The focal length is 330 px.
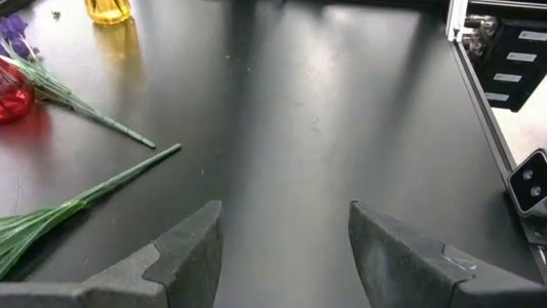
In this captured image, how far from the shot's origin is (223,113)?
38.3cm

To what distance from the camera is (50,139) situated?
0.343 meters

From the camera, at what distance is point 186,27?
0.523 m

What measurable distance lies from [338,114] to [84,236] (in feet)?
0.939

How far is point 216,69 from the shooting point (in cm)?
44.4

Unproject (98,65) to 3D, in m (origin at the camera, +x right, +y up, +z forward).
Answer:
(-0.240, 0.121, 0.441)

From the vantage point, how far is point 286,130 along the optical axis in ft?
1.203

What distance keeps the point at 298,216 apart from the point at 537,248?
0.198 m

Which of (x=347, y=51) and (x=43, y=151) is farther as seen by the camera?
(x=347, y=51)

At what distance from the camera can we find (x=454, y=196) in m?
0.316

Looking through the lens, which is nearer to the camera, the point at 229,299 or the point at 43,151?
the point at 229,299

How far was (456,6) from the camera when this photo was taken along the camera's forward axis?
1.743ft

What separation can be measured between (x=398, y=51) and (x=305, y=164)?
0.271 m

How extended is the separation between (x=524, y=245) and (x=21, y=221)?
1.364 ft

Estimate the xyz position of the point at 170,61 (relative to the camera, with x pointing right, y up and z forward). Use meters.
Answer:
(-0.142, 0.128, 0.454)

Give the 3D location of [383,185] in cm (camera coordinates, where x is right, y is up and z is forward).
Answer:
(10.4, -3.0, 32.2)

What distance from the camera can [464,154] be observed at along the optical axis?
0.356 m

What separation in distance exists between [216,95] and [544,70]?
2.051 feet

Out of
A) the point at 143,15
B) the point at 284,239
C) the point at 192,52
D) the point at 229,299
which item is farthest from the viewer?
the point at 143,15

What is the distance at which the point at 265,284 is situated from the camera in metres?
0.249

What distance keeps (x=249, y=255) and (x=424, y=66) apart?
1.205ft

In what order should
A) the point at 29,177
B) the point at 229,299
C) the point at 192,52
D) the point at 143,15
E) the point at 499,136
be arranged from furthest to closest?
the point at 143,15 → the point at 192,52 → the point at 499,136 → the point at 29,177 → the point at 229,299

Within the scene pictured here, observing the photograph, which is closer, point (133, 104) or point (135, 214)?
point (135, 214)
